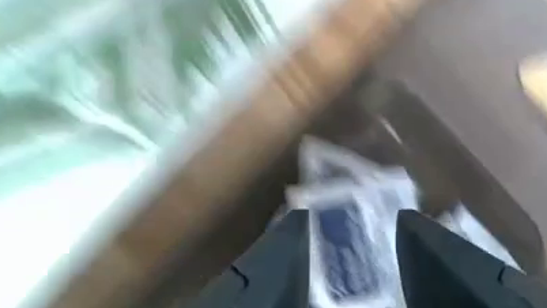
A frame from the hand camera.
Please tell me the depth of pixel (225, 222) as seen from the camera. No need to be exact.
17 cm
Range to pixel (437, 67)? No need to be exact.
18 cm
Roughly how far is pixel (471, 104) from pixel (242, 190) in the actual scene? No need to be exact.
10 cm
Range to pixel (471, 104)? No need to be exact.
18 cm
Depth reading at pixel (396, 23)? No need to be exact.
18 cm
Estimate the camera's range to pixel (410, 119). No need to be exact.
18 cm
